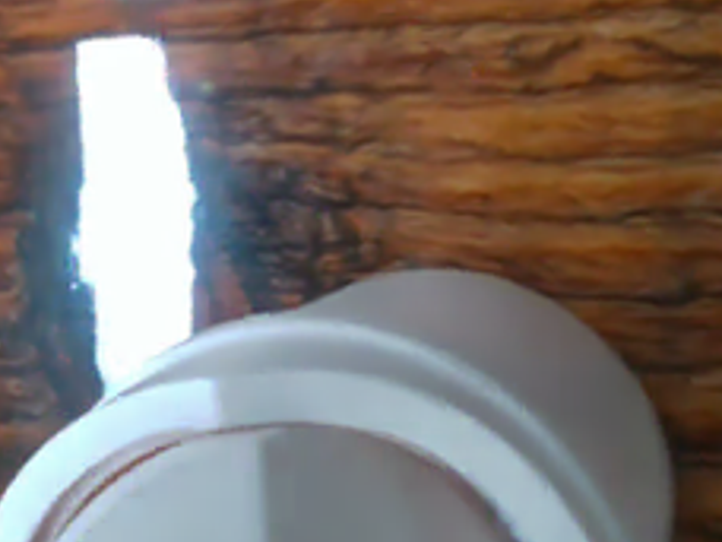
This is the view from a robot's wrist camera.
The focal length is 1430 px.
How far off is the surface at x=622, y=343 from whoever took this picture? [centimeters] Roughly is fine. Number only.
41
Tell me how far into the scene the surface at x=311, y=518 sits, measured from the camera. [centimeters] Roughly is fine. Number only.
25
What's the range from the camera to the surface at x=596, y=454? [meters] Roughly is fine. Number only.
0.31
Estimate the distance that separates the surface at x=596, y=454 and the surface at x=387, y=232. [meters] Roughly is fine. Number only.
0.13
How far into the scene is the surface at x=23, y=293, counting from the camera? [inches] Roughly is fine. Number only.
18
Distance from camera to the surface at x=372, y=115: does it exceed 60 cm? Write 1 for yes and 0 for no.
0
